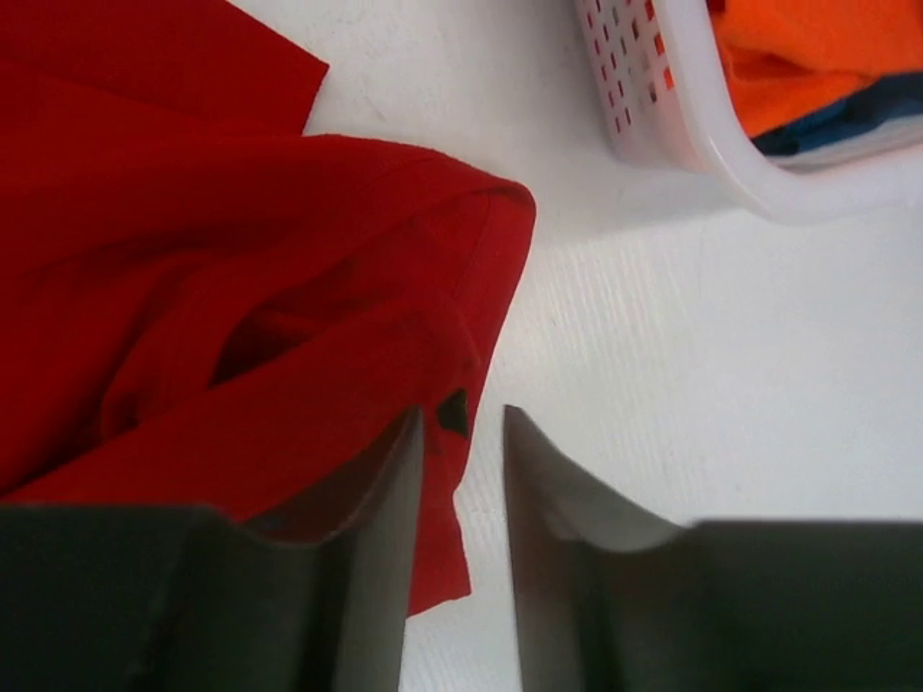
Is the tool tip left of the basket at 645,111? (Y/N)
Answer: Y
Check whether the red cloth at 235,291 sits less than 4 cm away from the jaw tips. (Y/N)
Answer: N
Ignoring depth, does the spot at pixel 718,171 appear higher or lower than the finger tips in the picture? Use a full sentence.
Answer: The spot at pixel 718,171 is higher in the picture.
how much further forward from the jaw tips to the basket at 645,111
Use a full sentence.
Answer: To be level with the basket at 645,111, the gripper must still advance 10.2 cm.
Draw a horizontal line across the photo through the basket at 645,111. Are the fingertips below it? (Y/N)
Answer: Y.
